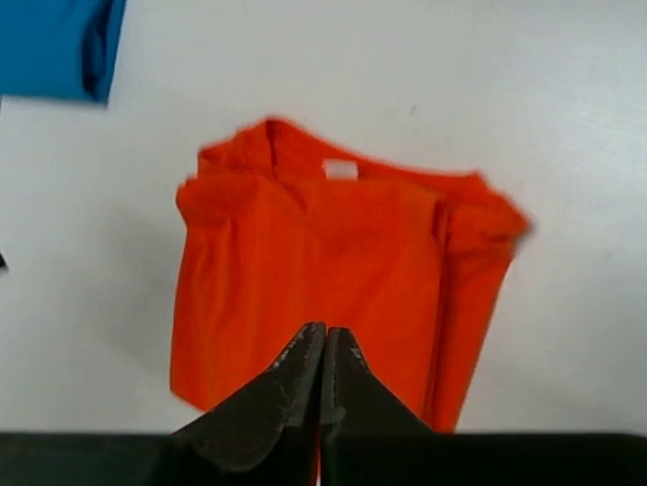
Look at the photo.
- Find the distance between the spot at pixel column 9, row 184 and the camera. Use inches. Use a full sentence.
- The z-distance from the camera to the spot at pixel column 9, row 184 is 26.6 in.
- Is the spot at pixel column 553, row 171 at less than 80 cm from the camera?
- Yep
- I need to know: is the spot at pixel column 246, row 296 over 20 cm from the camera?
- Yep
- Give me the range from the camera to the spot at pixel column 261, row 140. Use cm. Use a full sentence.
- Looking through the camera, the spot at pixel column 261, row 140 is about 45.3 cm away.
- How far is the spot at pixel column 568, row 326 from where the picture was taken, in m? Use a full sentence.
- The camera sees the spot at pixel column 568, row 326 at a depth of 0.325 m.
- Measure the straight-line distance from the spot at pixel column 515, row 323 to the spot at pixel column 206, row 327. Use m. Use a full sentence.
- The Euclidean distance from the spot at pixel column 515, row 323 to the spot at pixel column 206, row 327 measures 0.241 m.
